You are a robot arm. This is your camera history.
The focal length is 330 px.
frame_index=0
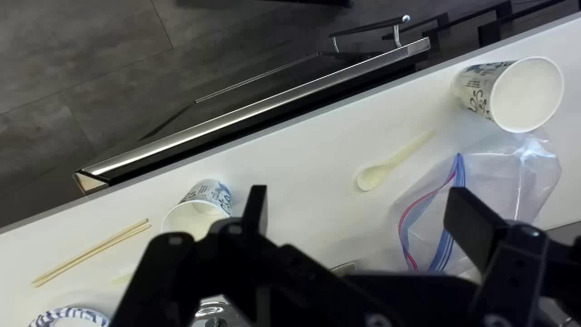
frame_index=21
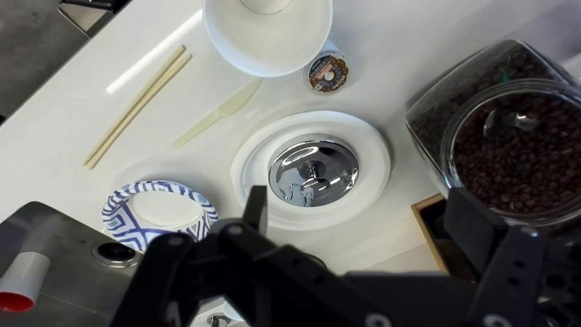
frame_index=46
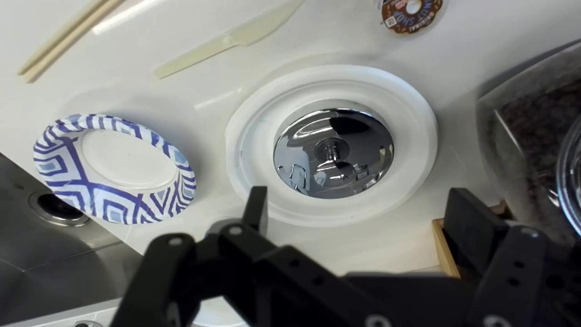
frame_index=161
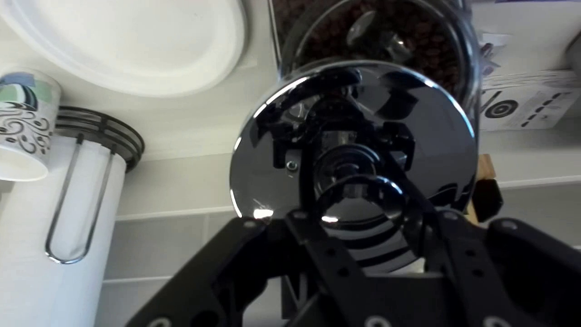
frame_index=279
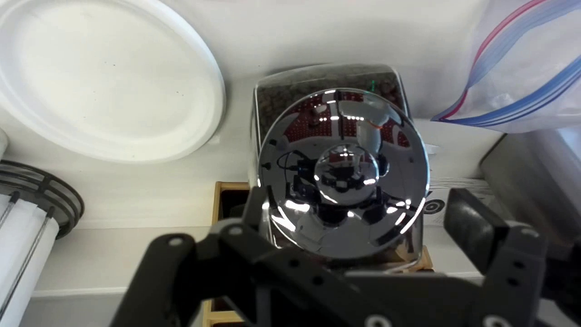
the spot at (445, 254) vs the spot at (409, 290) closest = the spot at (409, 290)
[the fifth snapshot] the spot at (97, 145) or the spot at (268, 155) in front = the spot at (268, 155)
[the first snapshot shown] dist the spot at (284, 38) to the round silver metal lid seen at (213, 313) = 103.5cm
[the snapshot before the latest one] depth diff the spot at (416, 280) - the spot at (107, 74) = -30.2cm
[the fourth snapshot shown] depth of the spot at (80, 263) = 41.4cm
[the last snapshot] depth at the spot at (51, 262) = 52.5cm
